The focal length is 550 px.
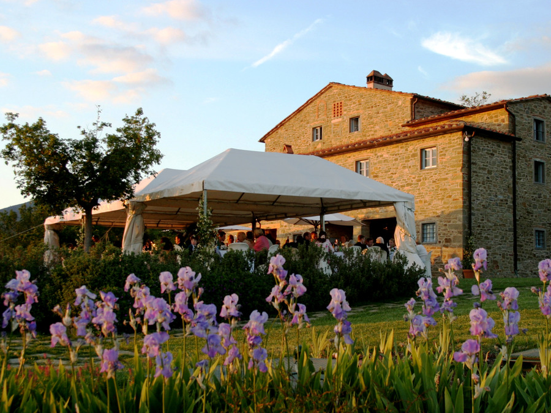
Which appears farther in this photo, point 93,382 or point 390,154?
point 390,154

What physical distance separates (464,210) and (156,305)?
17991mm

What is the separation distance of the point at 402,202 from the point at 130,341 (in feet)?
23.0

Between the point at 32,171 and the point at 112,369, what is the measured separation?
37.4 feet

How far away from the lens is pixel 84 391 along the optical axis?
2.42m

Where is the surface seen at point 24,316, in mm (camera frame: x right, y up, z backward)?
(-1159, -507, -2552)

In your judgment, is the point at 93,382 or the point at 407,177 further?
the point at 407,177

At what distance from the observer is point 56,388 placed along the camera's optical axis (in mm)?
2624

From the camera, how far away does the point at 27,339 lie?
267cm

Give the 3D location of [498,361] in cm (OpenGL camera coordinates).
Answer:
(115, -80, -281)

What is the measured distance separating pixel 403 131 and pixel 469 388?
19.9 metres

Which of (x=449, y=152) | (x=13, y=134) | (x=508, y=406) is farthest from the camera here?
(x=449, y=152)

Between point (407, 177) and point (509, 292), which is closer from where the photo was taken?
point (509, 292)

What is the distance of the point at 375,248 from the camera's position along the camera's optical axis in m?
10.9

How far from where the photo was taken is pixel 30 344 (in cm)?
584

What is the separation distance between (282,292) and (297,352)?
0.47 m

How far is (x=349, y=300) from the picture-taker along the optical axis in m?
9.49

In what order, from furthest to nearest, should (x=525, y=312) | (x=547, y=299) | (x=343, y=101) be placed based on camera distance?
(x=343, y=101) → (x=525, y=312) → (x=547, y=299)

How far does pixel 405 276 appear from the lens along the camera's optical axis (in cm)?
1052

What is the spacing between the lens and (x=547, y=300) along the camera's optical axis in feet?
9.85

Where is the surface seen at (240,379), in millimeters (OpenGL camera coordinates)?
(-172, -864, -2732)

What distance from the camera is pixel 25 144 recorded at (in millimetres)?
12057

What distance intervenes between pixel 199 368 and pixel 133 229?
31.7ft
